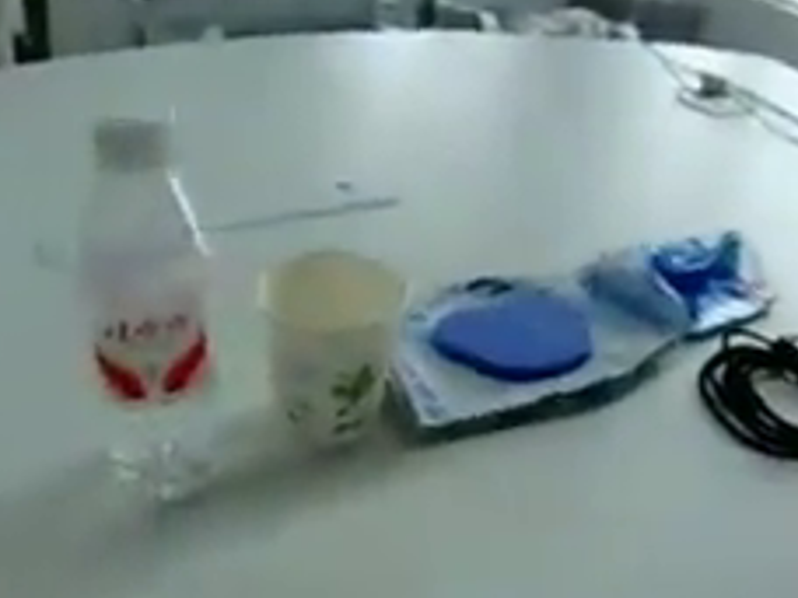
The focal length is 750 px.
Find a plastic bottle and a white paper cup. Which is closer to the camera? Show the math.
Plastic bottle: pixel (141, 257), depth: about 25.6 cm
White paper cup: pixel (327, 302), depth: about 36.6 cm
Depths: 25.6 < 36.6
Closer to the camera: plastic bottle
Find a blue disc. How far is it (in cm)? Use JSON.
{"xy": [523, 337], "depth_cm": 44.7}
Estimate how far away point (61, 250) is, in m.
0.50
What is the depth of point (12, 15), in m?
2.30
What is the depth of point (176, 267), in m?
0.26
